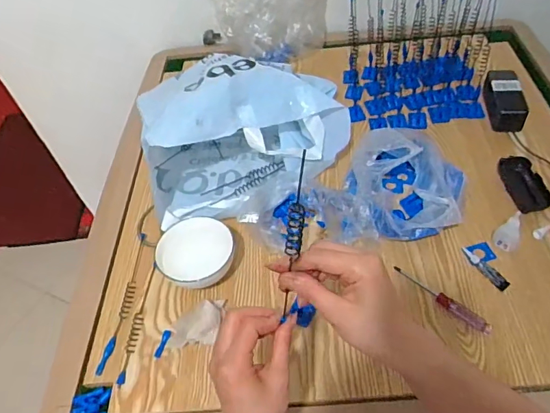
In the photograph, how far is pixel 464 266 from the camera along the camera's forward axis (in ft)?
2.113

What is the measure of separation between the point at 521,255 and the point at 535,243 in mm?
33

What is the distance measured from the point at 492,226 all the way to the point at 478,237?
2.9 centimetres

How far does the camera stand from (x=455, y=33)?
34.27 inches

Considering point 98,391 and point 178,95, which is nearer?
point 98,391

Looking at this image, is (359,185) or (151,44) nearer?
(359,185)

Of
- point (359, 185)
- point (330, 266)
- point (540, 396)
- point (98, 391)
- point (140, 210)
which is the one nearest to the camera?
point (330, 266)

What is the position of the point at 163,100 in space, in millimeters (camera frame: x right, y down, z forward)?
(-192, -183, 786)

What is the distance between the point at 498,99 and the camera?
827 mm

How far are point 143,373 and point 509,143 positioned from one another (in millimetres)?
712

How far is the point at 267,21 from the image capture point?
0.976 metres

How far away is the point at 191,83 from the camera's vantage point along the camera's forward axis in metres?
0.791

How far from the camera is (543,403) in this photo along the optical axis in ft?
3.097

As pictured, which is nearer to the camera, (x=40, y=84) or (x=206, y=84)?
(x=206, y=84)

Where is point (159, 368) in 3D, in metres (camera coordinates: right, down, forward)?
(-0.155, 0.218, 0.613)

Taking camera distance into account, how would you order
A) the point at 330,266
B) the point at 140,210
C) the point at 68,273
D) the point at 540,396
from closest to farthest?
1. the point at 330,266
2. the point at 140,210
3. the point at 540,396
4. the point at 68,273

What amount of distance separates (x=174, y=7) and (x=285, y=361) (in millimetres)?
1155

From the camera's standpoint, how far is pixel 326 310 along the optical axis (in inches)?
13.58

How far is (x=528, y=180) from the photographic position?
697 millimetres

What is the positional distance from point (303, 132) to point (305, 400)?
17.89 inches

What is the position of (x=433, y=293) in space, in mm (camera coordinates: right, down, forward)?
(223, 123, 615)

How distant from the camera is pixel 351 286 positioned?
341 mm

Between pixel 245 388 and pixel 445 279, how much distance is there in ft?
1.286
